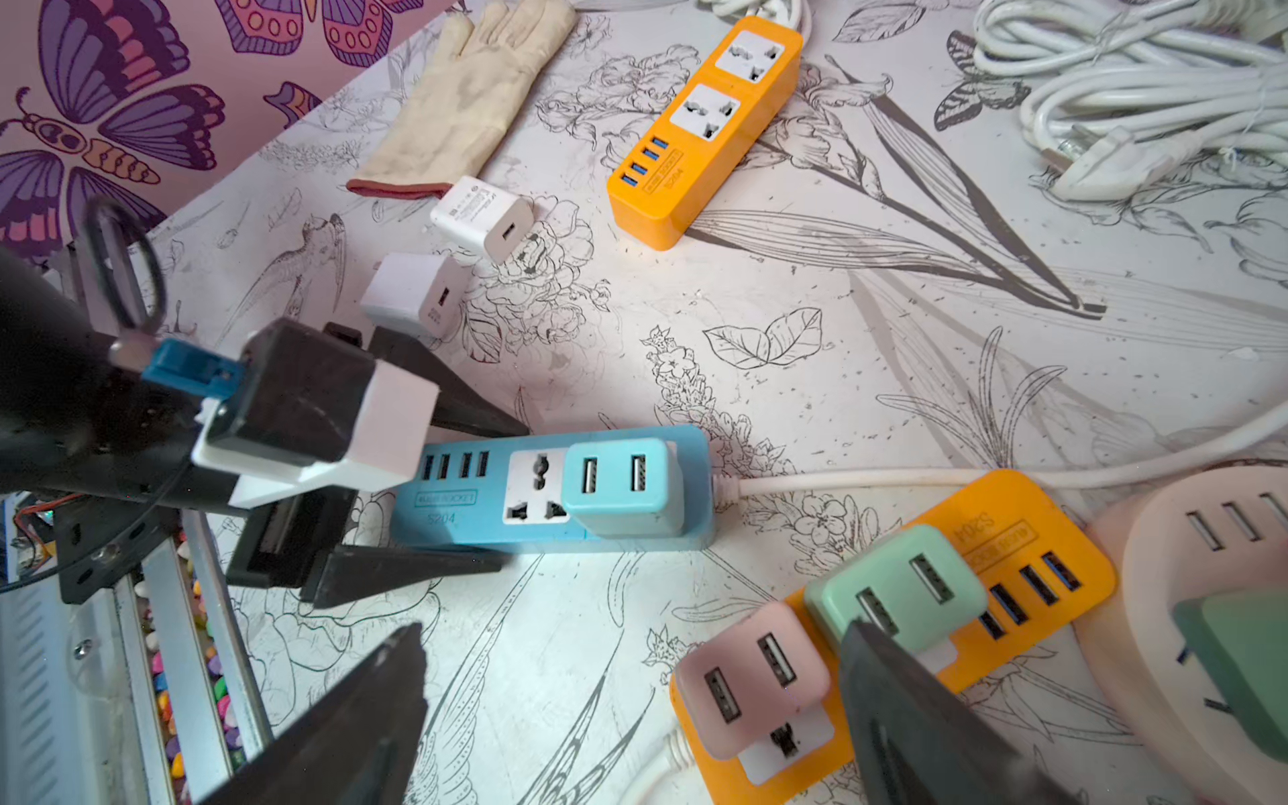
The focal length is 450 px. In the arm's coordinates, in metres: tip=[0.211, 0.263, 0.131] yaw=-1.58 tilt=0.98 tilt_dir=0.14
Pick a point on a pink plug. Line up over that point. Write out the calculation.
Pink plug: at (752, 676)
Going straight down, the gripper lands at: (667, 657)
Error right in the image ≈ 0.024 m
Error up in the image ≈ -0.005 m
Image right, in the arm's axes = (cos(yaw), sin(yaw)) = (cos(-1.58), sin(-1.58)) = (-0.009, -1.000)
Image up, in the arm's axes = (-sin(yaw), cos(yaw)) = (1.000, -0.009)
Move = error right * image right + error up * image up = 0.024 * (-0.009, -1.000) + (-0.005) * (1.000, -0.009) = (-0.005, -0.024) m
New position = tip + move = (0.211, 0.263) + (-0.005, -0.024) = (0.206, 0.239) m
Distance to move = sqrt((-0.005)^2 + (-0.024)^2) = 0.025 m
Lined up to begin with (within 0.02 m)? 0.025 >= 0.02, so no
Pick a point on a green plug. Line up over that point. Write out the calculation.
Green plug: at (899, 592)
Going straight down, the gripper lands at: (667, 657)
Error right in the image ≈ 0.068 m
Error up in the image ≈ 0.016 m
Image right, in the arm's axes = (cos(yaw), sin(yaw)) = (cos(-1.58), sin(-1.58)) = (-0.009, -1.000)
Image up, in the arm's axes = (-sin(yaw), cos(yaw)) = (1.000, -0.009)
Move = error right * image right + error up * image up = 0.068 * (-0.009, -1.000) + 0.016 * (1.000, -0.009) = (0.015, -0.068) m
New position = tip + move = (0.211, 0.263) + (0.015, -0.068) = (0.226, 0.195) m
Distance to move = sqrt(0.015^2 + (-0.068)^2) = 0.070 m
Lined up to begin with (within 0.02 m)? 0.070 >= 0.02, so no
